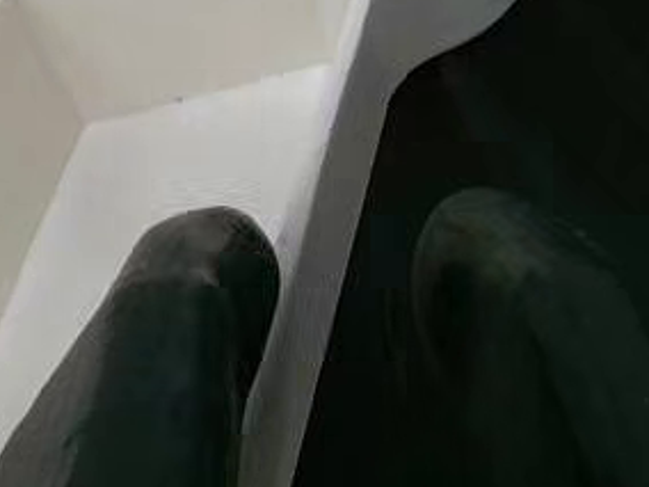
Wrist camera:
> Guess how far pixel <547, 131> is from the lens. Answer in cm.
16.1 centimetres.
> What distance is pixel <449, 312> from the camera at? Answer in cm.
8.6 centimetres.
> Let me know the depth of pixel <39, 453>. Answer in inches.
2.5 inches.
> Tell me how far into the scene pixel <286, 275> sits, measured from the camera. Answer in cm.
10.7 centimetres.
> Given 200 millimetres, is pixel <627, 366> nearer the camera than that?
Yes.
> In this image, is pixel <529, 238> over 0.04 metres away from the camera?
Yes.
